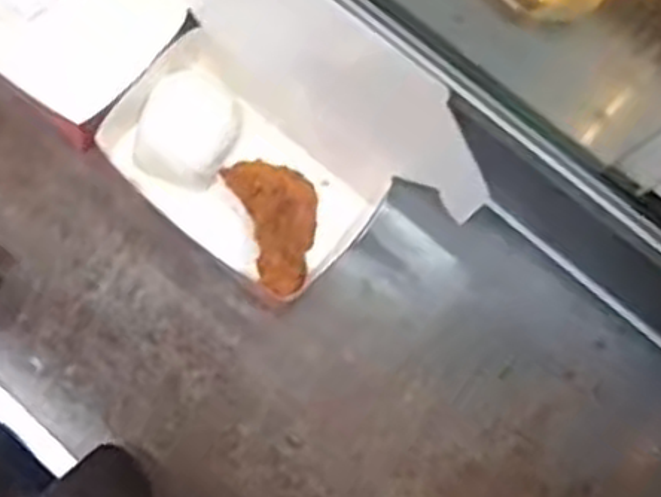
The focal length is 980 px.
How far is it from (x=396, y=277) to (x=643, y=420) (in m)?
0.199

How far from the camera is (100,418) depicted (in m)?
0.678

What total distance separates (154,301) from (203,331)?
0.136ft

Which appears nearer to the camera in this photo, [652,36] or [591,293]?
[652,36]

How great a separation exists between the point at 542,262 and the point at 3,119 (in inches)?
16.31

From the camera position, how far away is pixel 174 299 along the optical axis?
70.6 centimetres

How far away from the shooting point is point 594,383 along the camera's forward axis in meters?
0.751

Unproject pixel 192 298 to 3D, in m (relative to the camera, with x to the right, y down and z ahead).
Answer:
(-0.100, 0.036, 0.710)

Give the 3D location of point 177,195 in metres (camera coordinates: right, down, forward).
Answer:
(-0.113, -0.039, 0.716)

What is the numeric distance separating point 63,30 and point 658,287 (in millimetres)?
494

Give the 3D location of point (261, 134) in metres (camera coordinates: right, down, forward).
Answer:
(-0.052, -0.085, 0.723)

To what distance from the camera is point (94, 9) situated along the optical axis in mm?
726

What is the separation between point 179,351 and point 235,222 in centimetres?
10.4

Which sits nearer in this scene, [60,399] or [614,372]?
[60,399]

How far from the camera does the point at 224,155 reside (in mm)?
721

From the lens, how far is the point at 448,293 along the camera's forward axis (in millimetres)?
735

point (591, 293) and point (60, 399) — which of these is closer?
point (60, 399)

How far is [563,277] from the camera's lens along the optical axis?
75.9 cm

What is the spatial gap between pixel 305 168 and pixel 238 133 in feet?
0.185

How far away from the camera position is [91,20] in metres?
0.727

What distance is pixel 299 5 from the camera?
694 mm
